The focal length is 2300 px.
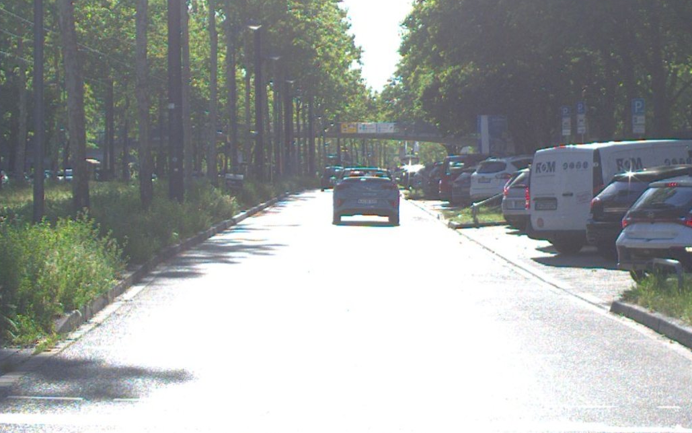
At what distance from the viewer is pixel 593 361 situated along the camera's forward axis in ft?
60.4

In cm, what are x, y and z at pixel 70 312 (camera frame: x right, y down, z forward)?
(-249, 86, 2091)

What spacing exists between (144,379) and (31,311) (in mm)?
3810

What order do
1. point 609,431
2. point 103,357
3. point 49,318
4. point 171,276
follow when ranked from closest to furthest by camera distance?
point 609,431
point 103,357
point 49,318
point 171,276

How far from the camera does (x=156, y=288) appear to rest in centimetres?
2701

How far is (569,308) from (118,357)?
27.1 feet

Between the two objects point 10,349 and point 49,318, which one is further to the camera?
point 49,318

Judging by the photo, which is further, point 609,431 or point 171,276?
point 171,276

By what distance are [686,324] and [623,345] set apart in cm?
186

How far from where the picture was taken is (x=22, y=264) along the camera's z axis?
20675mm

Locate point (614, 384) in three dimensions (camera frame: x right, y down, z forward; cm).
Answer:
(193, 120, 1654)

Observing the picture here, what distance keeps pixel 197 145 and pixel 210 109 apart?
5663 millimetres

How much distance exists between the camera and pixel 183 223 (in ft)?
127

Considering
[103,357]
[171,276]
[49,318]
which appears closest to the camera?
[103,357]

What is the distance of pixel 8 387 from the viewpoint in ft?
50.8

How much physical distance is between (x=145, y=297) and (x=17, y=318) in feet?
19.0

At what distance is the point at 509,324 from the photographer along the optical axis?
22.4m

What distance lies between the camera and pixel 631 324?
22.5 metres

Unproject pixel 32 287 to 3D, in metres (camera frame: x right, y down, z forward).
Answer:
(-2.74, 0.62, 20.21)

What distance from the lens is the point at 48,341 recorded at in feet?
63.0

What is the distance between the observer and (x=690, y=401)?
15443 mm

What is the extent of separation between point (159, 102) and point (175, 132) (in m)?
0.74

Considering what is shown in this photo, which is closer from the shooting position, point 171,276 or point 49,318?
point 49,318
